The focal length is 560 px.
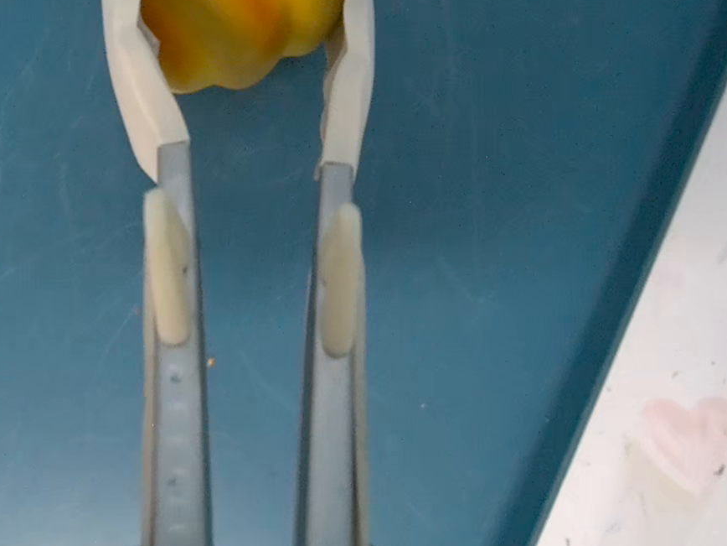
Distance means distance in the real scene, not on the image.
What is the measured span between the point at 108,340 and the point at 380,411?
0.297 feet

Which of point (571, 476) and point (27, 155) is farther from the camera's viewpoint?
point (571, 476)

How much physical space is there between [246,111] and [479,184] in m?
0.081

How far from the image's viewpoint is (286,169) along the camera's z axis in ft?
0.596

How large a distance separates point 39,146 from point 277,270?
84 mm

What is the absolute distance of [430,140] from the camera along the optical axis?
195 mm

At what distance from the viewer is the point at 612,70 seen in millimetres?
215

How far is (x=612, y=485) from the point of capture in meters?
0.223

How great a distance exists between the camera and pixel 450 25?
0.197m

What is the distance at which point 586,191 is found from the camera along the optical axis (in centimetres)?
21.3

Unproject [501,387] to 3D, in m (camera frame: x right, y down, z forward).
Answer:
(0.043, 0.036, 0.205)

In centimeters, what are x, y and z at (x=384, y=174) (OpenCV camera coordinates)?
(0.5, -3.0, 19.1)

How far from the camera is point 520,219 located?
0.674 feet

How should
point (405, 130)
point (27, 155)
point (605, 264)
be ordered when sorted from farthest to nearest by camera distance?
point (605, 264) > point (405, 130) > point (27, 155)

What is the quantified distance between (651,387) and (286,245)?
139mm

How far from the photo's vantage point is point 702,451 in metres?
0.233

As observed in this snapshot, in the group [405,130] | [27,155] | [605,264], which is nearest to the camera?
[27,155]

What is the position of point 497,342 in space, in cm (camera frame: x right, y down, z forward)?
(4.2, 2.1, 20.4)

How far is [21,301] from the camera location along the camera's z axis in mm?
159

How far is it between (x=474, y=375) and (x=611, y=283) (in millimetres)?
56

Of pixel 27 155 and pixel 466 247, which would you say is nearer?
pixel 27 155

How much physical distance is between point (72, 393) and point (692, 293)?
21.6 centimetres
